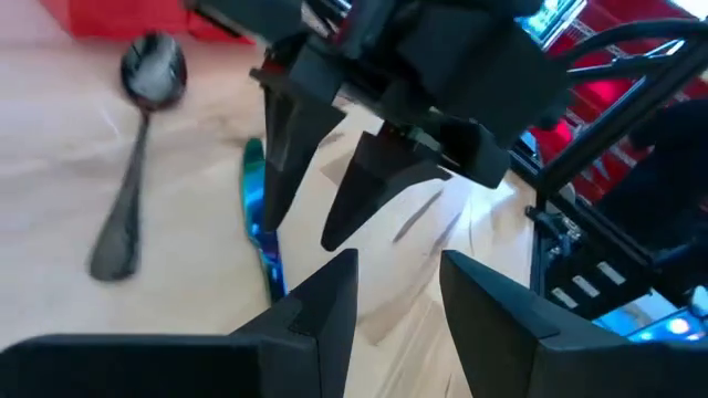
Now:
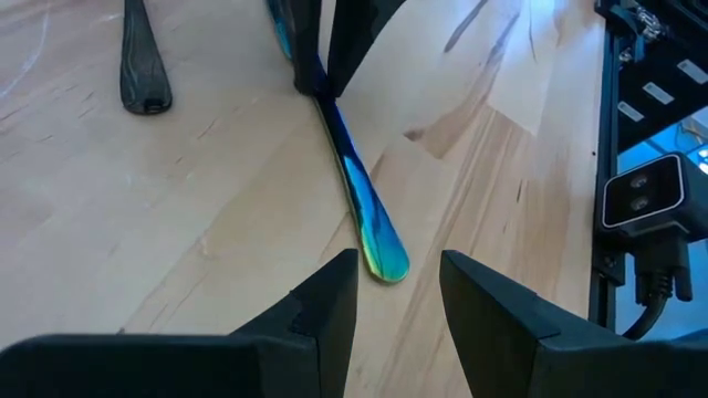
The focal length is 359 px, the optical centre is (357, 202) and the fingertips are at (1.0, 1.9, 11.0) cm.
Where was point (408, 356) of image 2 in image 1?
out of view
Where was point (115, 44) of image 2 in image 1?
[101, 215]
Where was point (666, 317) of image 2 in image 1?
out of view
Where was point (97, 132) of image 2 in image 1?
[59, 293]
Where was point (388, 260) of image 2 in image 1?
out of view
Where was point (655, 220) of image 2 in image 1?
out of view
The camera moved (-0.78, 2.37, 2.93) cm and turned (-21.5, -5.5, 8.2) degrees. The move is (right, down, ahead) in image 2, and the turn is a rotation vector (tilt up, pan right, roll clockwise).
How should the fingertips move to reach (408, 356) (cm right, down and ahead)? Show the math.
In image 1: out of view, so can't triangulate
Depth by eye ≈ 14.9 cm
Right of the camera = (x - centre x) × depth / focal length = (408 - 357) × 14.9 / 359 = 2.1 cm
Down from the camera = (y - centre y) × depth / focal length = (356 - 202) × 14.9 / 359 = 6.4 cm
Offset = (right, down, depth) - fingertips = (2.1, 6.4, 14.9) - (1.0, 1.9, 11.0) = (1.1, 4.5, 3.9) cm
Between the fingers? no
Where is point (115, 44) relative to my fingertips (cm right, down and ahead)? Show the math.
In image 1: (101, 215)
Lens distortion: small
Corrected for the turn = (101, 215) rotated by (21.5, 5.5, -8.2) degrees = (136, 114)
Parallax in y = 114 - 44 = 70 px
Pixels from centre = 114 - 202 = -88 px
Depth = (focal length × move down - pixels from centre × move ahead) / parallax = (359 × 2.37 - (-88) × 2.93) / 70 = (850.83 - (-257.84)) / 70 = 1108.67 / 70 = 15.8 cm
Right of the camera ≈ -10.8 cm
Down from the camera ≈ -7.1 cm
Offset = (right, down, depth) - fingertips = (-10.8, -7.1, 15.8) - (1.0, 1.9, 11.0) = (-11.8, -9.0, 4.8) cm
Between the fingers? no
